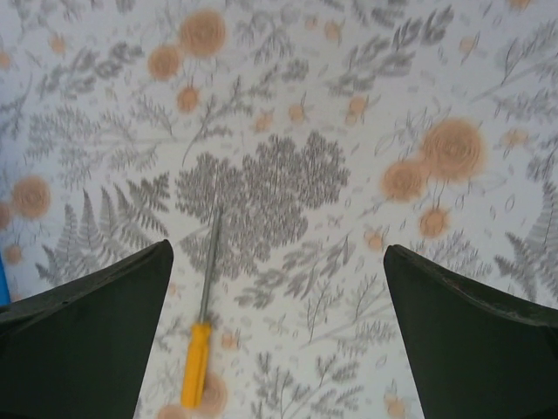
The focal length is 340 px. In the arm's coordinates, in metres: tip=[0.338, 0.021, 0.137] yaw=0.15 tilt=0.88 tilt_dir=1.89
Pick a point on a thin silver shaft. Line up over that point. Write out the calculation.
Thin silver shaft: at (210, 266)
Where the gripper would land: (309, 232)
Gap right in the picture ≈ -0.080 m
Gap up in the picture ≈ -0.029 m
Picture right, in the arm's axes = (cos(yaw), sin(yaw)) = (cos(0.15), sin(0.15)) = (0.989, 0.149)
Picture up, in the arm's axes = (-sin(yaw), cos(yaw)) = (-0.149, 0.989)
Move = gap right × picture right + gap up × picture up = -0.080 × (0.989, 0.149) + (-0.029) × (-0.149, 0.989) = (-0.075, -0.041) m
New position = tip + move = (0.338, 0.021) + (-0.075, -0.041) = (0.263, -0.020) m
Length of the move = √((-0.075)² + (-0.041)²) = 0.085 m
Lined up before moving (within 0.02 m)? 0.085 ≥ 0.02, so no
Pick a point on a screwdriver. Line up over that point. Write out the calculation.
Screwdriver: at (198, 349)
Where the gripper would land: (309, 232)
Gap right in the picture ≈ -0.087 m
Gap up in the picture ≈ -0.096 m
Picture right, in the arm's axes = (cos(yaw), sin(yaw)) = (cos(0.15), sin(0.15)) = (0.989, 0.149)
Picture up, in the arm's axes = (-sin(yaw), cos(yaw)) = (-0.149, 0.989)
Move = gap right × picture right + gap up × picture up = -0.087 × (0.989, 0.149) + (-0.096) × (-0.149, 0.989) = (-0.072, -0.108) m
New position = tip + move = (0.338, 0.021) + (-0.072, -0.108) = (0.266, -0.087) m
Length of the move = √((-0.072)² + (-0.108)²) = 0.130 m
Lined up before moving (within 0.02 m)? 0.130 ≥ 0.02, so no
